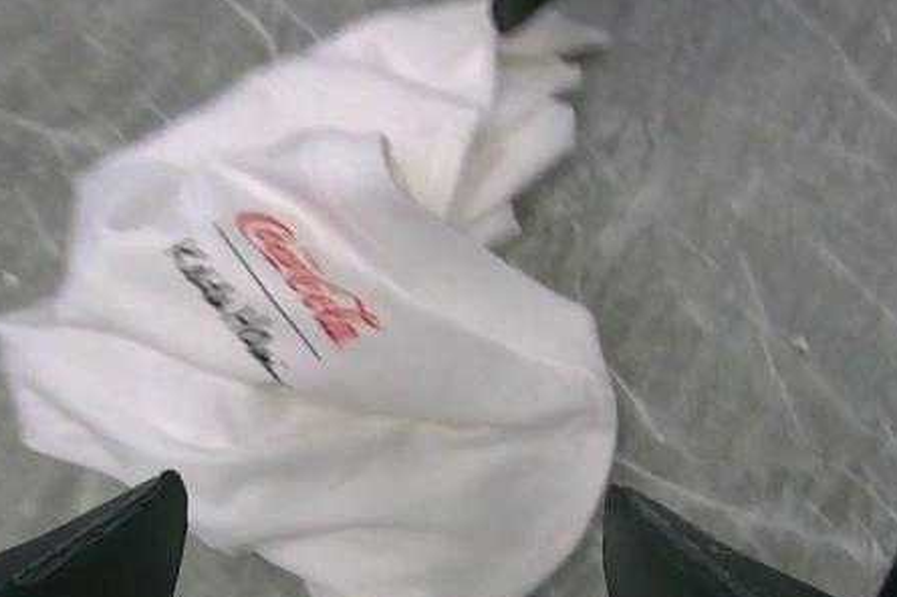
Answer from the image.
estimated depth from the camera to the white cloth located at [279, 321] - 28.2 cm
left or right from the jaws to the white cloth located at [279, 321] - Left
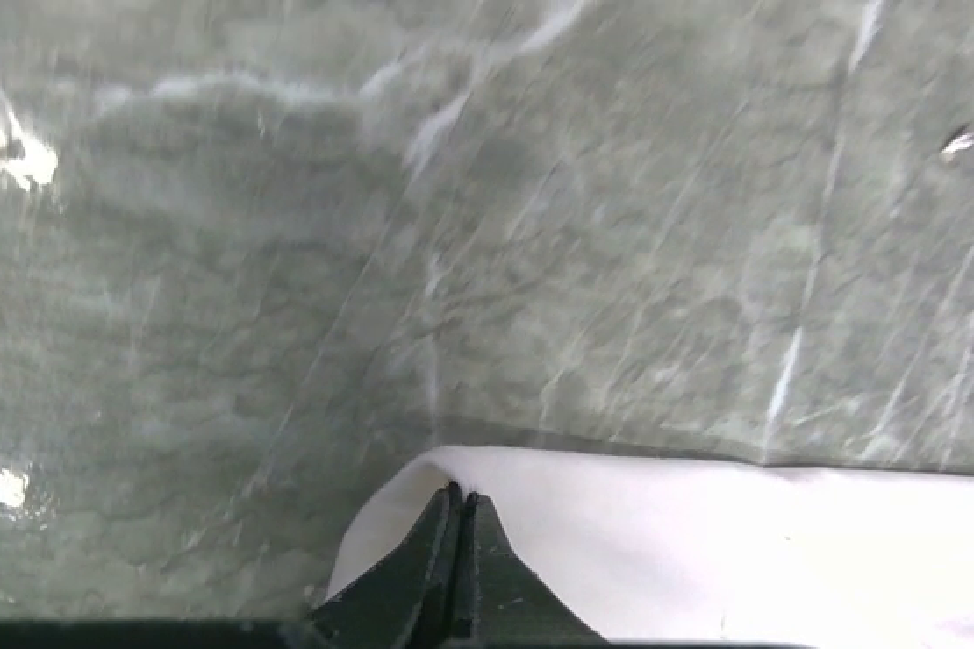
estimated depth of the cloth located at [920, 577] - 29.7 cm
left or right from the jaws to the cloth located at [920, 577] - Right
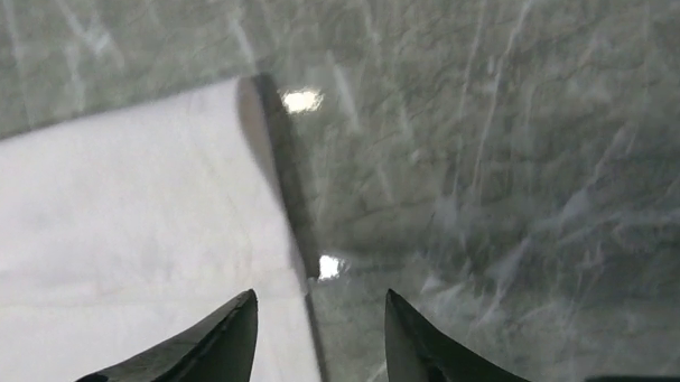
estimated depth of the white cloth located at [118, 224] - 19.1 cm
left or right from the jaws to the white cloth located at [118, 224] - Left
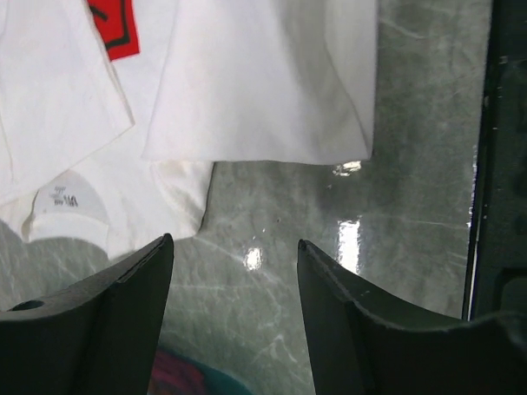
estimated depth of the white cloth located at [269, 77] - 21.6 cm
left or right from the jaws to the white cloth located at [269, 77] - Right
